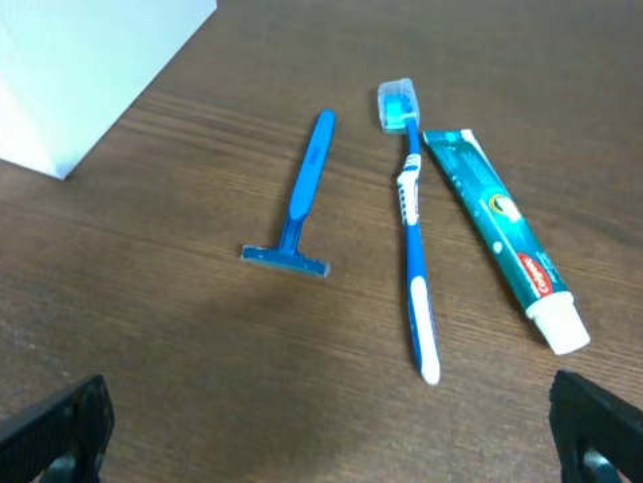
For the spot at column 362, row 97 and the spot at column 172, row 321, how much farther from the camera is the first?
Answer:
Estimated 9.5 cm.
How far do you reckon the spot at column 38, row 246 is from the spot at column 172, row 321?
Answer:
My estimate is 8.1 cm.
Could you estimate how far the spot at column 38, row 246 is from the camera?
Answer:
Approximately 21.3 cm.
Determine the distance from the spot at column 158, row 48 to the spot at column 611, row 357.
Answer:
That's roughly 31.2 cm.
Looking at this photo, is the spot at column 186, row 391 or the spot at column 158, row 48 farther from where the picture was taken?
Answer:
the spot at column 158, row 48
